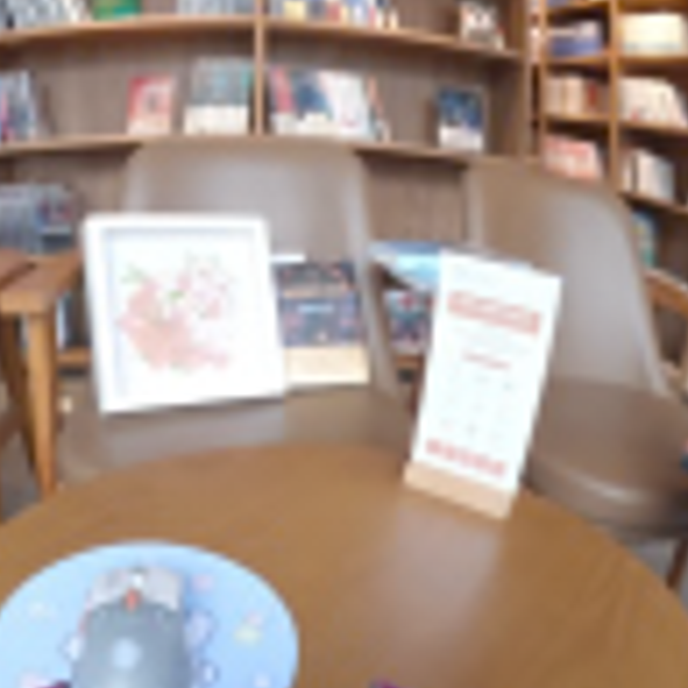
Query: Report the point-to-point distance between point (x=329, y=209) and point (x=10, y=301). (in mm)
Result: 589
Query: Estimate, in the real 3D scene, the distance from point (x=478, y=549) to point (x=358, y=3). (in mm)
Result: 1764
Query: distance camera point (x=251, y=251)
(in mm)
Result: 979
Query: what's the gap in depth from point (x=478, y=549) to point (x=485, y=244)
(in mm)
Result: 671
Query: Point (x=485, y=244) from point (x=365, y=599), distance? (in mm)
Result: 870
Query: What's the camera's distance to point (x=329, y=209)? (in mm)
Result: 1115
